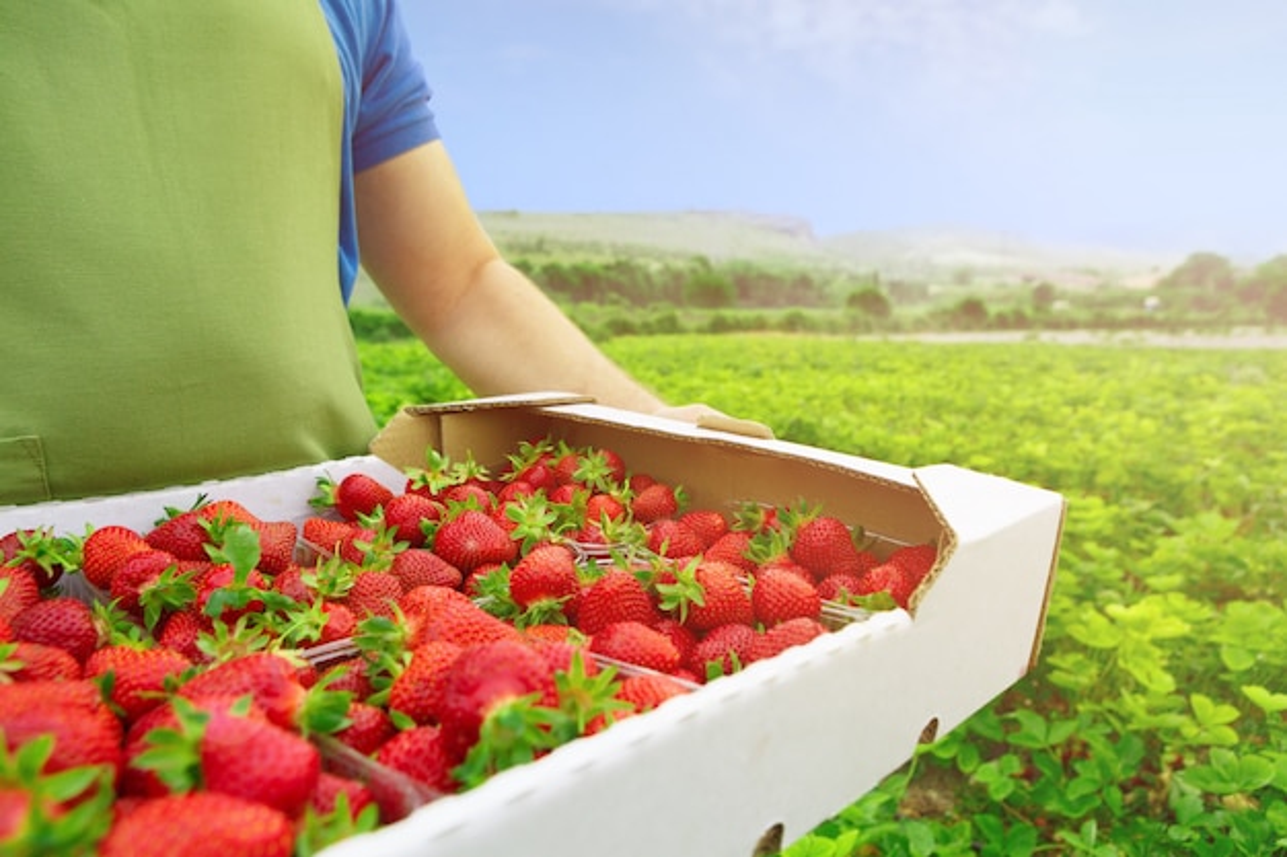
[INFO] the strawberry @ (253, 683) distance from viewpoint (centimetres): 52.0
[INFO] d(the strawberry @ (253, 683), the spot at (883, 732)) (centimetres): 23.4
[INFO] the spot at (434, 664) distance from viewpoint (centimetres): 54.3
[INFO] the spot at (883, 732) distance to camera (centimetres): 59.2
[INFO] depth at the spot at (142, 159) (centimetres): 75.2
